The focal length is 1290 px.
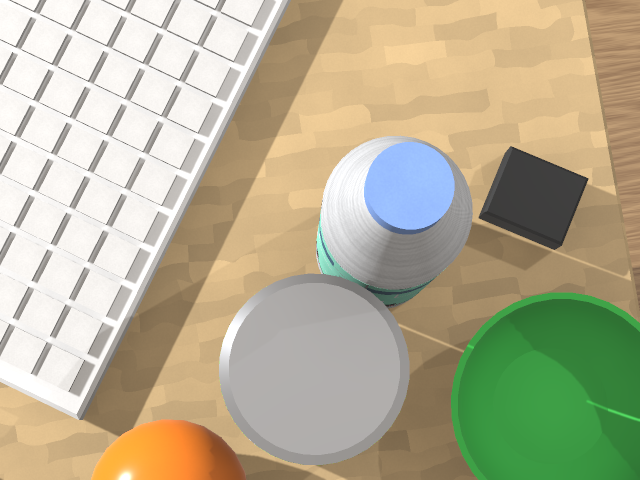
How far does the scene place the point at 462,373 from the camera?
574 mm

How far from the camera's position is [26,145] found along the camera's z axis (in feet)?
1.978

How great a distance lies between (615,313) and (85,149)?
25.3cm

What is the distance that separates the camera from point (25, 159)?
23.58 inches

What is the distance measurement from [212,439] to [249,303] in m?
0.084

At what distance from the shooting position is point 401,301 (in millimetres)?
579

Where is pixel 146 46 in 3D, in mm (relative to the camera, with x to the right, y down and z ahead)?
(-81, -91, 607)

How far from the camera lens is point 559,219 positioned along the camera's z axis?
0.598 m

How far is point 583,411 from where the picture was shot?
602mm

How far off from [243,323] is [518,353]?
0.534 ft

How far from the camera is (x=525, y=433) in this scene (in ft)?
1.970

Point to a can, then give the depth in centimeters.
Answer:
(314, 369), 49.7 centimeters

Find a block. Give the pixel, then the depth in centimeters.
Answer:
(533, 198), 59.9 centimeters

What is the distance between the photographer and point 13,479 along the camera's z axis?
597 mm

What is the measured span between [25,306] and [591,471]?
0.271m

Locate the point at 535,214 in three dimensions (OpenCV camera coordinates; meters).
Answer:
(0.100, -0.012, 0.598)
